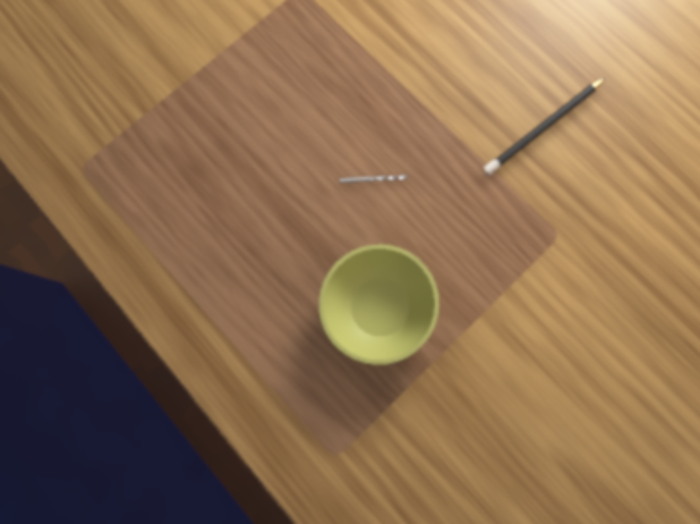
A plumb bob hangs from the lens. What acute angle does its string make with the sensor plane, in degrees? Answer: About 78 degrees
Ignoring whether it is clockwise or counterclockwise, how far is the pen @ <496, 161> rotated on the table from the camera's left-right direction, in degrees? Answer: About 38 degrees
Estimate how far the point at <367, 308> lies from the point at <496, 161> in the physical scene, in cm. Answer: About 16 centimeters
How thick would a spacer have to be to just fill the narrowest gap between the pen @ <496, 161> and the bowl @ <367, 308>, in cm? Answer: About 10 centimeters
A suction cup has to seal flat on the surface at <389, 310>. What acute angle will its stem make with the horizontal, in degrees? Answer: About 90 degrees
